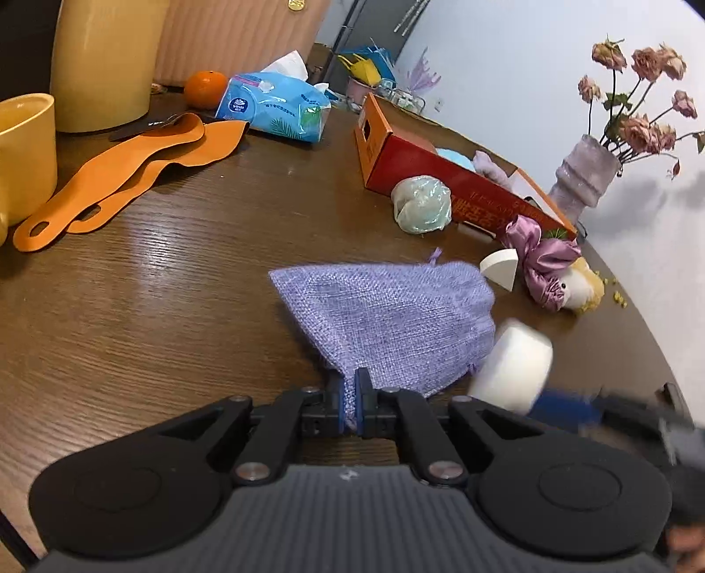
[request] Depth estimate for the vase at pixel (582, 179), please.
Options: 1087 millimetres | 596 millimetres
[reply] 596 millimetres
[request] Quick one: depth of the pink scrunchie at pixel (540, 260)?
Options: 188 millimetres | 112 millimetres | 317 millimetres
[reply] 317 millimetres
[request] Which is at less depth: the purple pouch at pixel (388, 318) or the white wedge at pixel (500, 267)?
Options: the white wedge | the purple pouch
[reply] the purple pouch
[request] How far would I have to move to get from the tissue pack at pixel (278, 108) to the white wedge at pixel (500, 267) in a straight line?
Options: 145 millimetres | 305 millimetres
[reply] 305 millimetres
